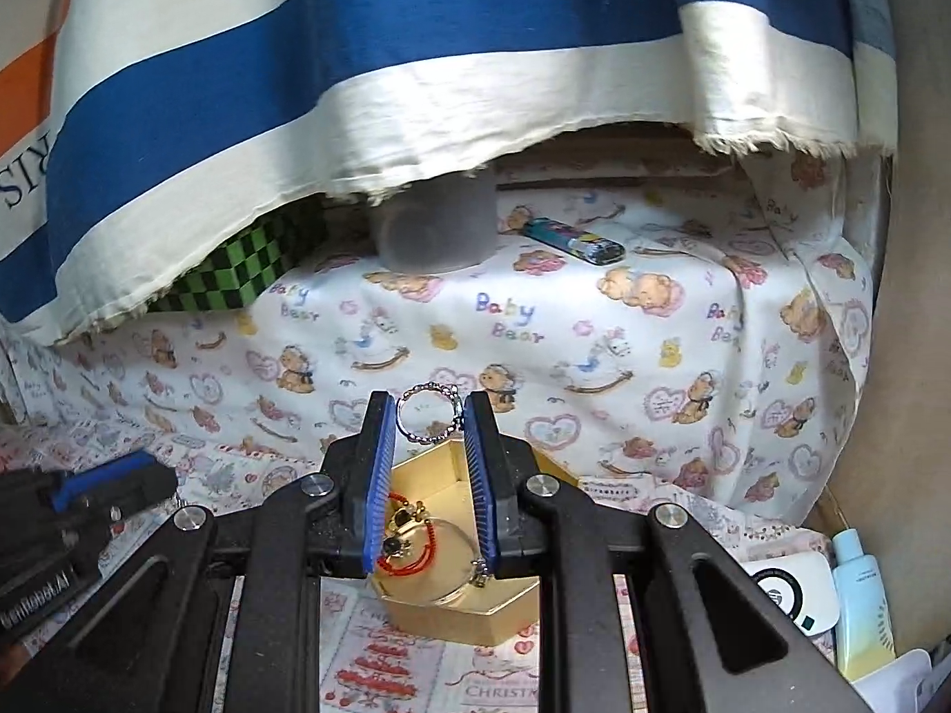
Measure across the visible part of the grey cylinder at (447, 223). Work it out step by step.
Real size ≈ 7.5 cm
Edges: (373, 238), (497, 213)
Size in the image = sqrt((497 - 373)^2 + (238 - 213)^2) = 126 px
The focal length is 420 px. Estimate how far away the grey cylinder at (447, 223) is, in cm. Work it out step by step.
Distance = focal length * real size / size in the image = 420 * 7.5 / 126 = 25.0 cm
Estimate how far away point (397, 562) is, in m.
0.207
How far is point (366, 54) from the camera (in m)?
0.138
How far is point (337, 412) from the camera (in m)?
0.275
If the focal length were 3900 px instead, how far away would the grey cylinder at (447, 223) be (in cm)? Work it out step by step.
Distance = focal length * real size / size in the image = 3900 * 7.5 / 126 = 232.1 cm
